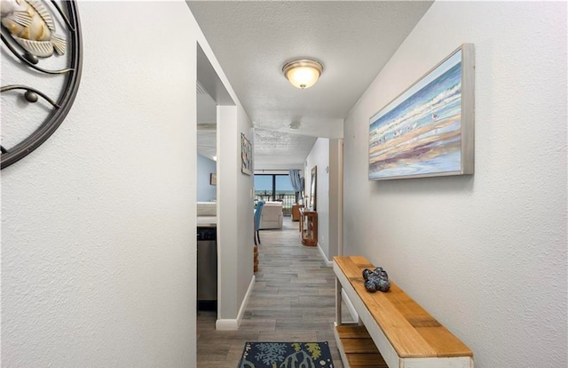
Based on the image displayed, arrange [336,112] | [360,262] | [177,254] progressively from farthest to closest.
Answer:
[336,112] → [360,262] → [177,254]

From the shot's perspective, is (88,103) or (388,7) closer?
(88,103)

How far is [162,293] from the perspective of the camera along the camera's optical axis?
952 millimetres

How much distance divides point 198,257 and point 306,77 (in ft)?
6.84

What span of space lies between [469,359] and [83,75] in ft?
4.71

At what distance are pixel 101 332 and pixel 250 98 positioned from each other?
2116mm

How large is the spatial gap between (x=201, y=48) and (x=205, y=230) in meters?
1.83

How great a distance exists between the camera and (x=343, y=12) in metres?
1.18

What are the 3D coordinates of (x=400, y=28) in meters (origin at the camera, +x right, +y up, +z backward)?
(0.62, 0.83, -1.29)

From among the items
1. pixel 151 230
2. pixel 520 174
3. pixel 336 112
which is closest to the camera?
pixel 520 174

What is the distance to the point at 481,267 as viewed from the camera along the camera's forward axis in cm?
84

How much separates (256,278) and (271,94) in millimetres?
2560

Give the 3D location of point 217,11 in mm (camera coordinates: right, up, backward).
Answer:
(-322, 841, -1177)

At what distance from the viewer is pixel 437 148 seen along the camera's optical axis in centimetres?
101

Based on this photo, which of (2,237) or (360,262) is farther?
(360,262)

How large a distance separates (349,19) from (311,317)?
2537 mm

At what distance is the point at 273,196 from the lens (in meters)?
11.8

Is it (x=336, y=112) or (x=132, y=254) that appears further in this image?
(x=336, y=112)

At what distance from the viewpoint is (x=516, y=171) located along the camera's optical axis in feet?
2.33

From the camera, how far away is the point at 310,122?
3.20m

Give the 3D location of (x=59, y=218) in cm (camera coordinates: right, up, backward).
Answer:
(-47, -7, -50)

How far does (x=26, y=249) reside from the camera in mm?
444

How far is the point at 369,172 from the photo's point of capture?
1.83 m
